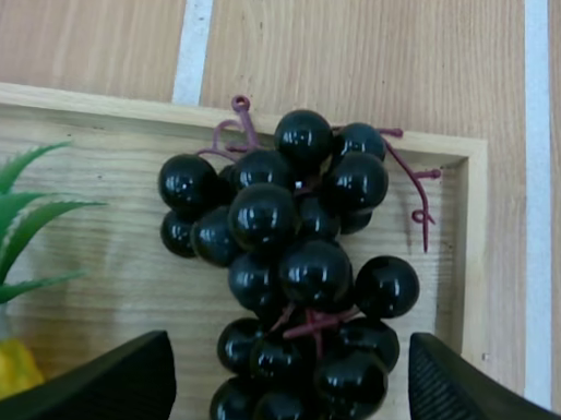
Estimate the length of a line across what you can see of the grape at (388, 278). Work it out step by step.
True span ≈ 2.0 cm
Opposite edges: (388, 255), (388, 318)
Span in the image = 318 − 255 = 63 px
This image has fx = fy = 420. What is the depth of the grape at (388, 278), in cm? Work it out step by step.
Distance from the camera = focal length × true span ÷ span in the image = 420 × 2.0 ÷ 63 = 13.3 cm
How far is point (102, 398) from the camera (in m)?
0.083
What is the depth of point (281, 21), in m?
0.197
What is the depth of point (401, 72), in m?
0.197
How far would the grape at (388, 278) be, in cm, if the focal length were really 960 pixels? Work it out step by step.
Distance from the camera = focal length × true span ÷ span in the image = 960 × 2.0 ÷ 63 = 30.5 cm
